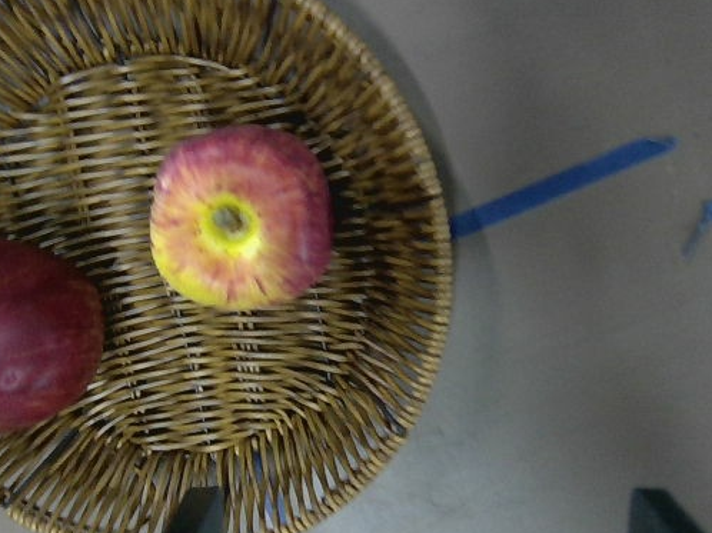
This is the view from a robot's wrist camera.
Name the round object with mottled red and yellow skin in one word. Apple
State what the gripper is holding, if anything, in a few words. Nothing, it's empty.
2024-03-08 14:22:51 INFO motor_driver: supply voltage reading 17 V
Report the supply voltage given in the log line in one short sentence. The supply voltage is 17 V.
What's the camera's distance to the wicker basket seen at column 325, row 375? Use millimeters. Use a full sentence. The distance between the lens and the wicker basket seen at column 325, row 375 is 267 mm.
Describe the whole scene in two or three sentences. A round woven basket sits on a plain grey surface with two apples inside it, one red and yellow and the other a deeper red that is cut off by the left edge. Strips of blue tape are stuck to the surface to the right of the basket. Dark gripper tips show at the bottom edge of the photo.
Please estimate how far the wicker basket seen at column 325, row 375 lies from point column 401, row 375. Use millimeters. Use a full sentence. Measured in 3D, the distance from the wicker basket seen at column 325, row 375 to point column 401, row 375 is 31 mm.
